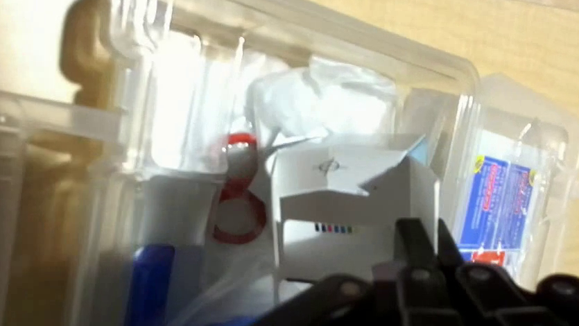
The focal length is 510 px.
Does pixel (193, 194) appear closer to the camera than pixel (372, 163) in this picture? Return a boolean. False
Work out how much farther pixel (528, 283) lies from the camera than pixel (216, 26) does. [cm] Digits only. 14.9
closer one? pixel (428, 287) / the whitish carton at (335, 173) pixel (428, 287)
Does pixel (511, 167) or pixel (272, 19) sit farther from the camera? pixel (511, 167)
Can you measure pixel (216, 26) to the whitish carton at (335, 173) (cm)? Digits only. 9.8
